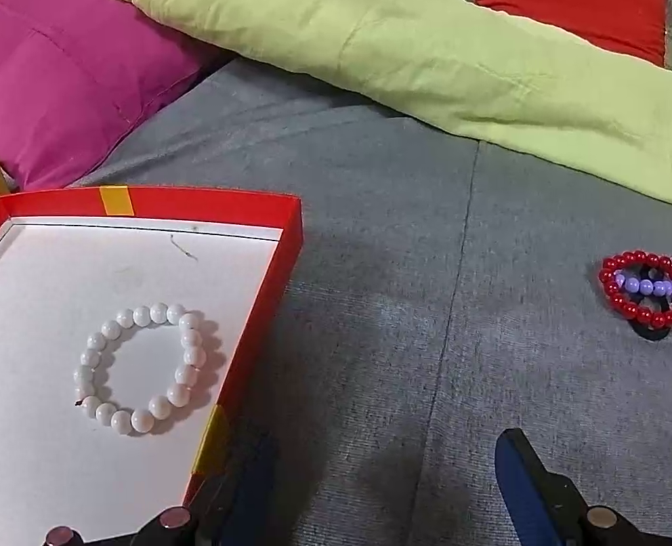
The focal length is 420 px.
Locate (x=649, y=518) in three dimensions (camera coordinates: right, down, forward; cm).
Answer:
(12.8, 9.8, 11.2)

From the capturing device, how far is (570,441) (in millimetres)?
144

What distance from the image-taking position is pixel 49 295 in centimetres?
20.1

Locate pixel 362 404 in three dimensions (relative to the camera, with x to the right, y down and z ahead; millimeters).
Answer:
(10, 53, 162)

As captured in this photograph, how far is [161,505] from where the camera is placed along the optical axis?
0.407ft

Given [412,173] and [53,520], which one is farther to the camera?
[412,173]

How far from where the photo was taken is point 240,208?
0.212 metres

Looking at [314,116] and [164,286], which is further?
[314,116]

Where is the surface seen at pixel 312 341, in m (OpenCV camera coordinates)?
(-0.011, 0.030, 0.185)

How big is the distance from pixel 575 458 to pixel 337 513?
10.0cm

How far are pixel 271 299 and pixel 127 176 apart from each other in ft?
0.642

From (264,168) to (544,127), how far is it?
9.39 inches

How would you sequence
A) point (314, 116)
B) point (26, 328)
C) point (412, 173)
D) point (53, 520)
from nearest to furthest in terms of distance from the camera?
point (53, 520) → point (26, 328) → point (412, 173) → point (314, 116)

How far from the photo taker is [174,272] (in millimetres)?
206

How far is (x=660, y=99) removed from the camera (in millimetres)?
308

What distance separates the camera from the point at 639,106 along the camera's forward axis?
0.298m

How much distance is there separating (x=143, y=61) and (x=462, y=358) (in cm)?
39.1

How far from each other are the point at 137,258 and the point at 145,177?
10.0cm

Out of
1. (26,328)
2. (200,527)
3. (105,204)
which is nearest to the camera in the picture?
(200,527)

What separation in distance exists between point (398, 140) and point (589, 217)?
16.1 centimetres

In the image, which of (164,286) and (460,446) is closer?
(460,446)

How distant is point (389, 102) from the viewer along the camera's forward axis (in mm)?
342

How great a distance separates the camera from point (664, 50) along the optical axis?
0.557 m
